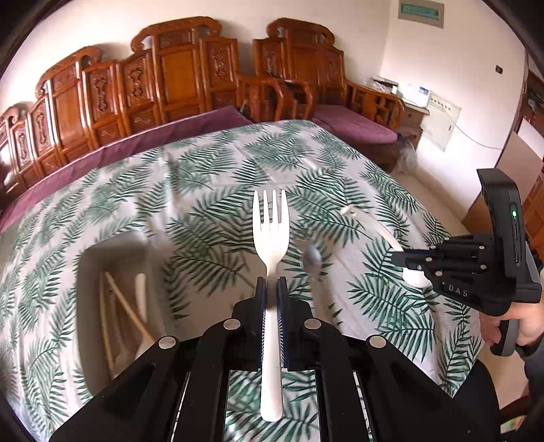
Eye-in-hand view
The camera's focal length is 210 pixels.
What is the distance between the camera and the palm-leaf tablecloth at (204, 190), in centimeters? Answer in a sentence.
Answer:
The estimated depth of the palm-leaf tablecloth at (204, 190) from the camera is 37.2 cm.
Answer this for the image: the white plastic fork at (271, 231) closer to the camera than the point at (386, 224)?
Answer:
Yes
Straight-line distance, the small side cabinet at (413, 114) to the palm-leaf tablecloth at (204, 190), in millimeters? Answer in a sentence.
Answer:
The real-world distance between the small side cabinet at (413, 114) and the palm-leaf tablecloth at (204, 190) is approximately 1579 mm.
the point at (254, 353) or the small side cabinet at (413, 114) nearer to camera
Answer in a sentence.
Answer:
When the point at (254, 353) and the small side cabinet at (413, 114) are compared by distance to the camera, the closer is the point at (254, 353).
